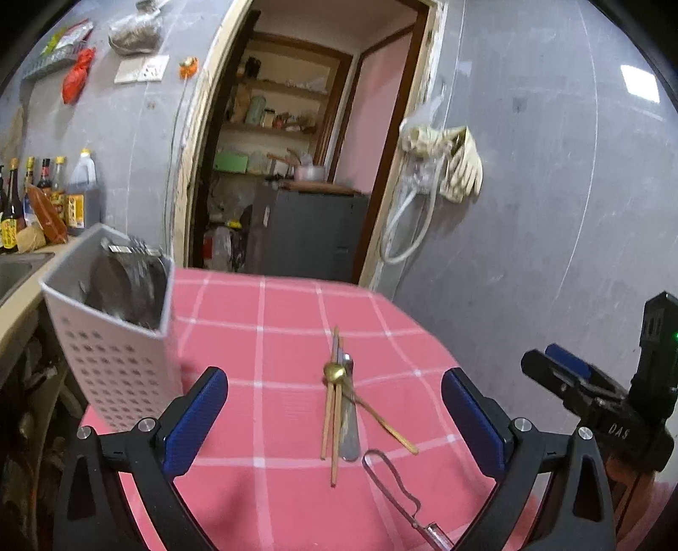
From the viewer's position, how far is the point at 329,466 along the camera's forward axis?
198mm

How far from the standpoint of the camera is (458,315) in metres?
0.771

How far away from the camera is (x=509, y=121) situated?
526mm

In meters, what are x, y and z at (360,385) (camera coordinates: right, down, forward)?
(0.032, 0.112, 0.309)

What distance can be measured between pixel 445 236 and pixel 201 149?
857 mm

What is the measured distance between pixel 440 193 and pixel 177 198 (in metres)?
0.826

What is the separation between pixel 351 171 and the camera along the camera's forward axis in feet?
5.116

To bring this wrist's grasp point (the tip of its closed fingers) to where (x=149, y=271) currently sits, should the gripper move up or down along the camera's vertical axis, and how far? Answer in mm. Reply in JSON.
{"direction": "up", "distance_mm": 55}

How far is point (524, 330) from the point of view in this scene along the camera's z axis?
0.547 m

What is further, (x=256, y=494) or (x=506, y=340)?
(x=506, y=340)

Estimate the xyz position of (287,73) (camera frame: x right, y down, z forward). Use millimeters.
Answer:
(-373, -1768, 1494)

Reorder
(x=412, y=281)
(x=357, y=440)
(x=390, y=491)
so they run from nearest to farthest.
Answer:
(x=390, y=491) < (x=357, y=440) < (x=412, y=281)

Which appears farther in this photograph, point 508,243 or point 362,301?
point 508,243

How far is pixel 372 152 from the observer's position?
1324 millimetres

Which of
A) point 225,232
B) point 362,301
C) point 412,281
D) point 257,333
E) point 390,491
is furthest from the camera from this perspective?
point 225,232

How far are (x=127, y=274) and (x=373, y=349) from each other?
329 mm

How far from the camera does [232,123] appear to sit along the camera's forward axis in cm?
152.4

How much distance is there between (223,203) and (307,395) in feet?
6.387

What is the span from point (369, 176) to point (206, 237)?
1072mm

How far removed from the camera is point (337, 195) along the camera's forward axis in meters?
1.223

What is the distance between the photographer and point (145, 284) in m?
0.165

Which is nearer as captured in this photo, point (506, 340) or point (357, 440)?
point (357, 440)

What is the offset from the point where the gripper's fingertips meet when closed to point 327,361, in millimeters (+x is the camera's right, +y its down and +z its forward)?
(-9, 54, 209)

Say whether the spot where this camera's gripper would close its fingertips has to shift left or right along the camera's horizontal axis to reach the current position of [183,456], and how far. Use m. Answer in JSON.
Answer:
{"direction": "left", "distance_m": 0.049}

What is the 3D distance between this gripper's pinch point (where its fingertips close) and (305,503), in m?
0.136

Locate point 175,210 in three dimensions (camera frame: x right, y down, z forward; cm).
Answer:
(-47.8, -25.4, 65.0)

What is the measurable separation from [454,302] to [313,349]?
60.4 cm
